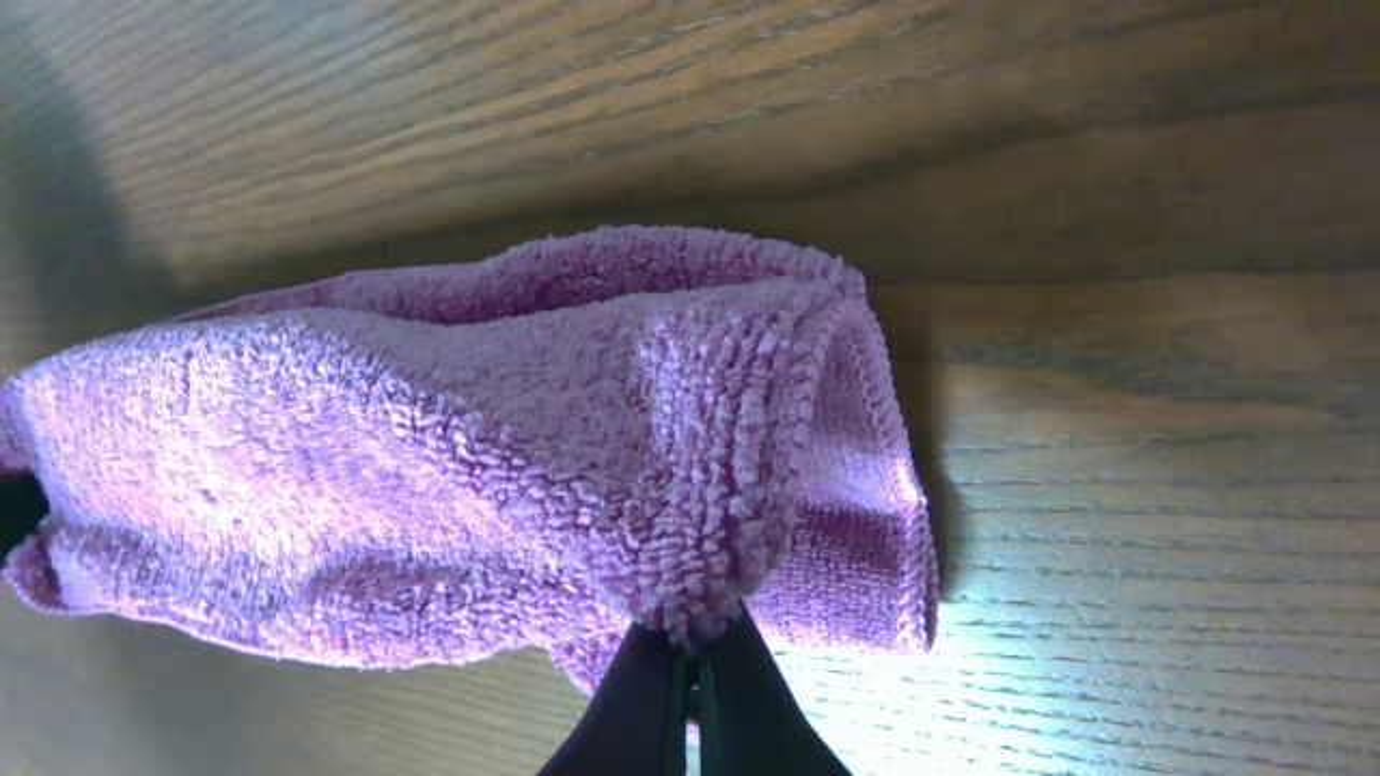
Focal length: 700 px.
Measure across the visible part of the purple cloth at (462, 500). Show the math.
Real size ≈ 9.4 cm
Endpoints: (437, 269), (480, 657)
Apparent size = √((480 − 437)² + (657 − 269)²) = 390 px
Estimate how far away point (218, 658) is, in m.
0.281
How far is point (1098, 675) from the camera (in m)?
0.127
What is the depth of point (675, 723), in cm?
6.5
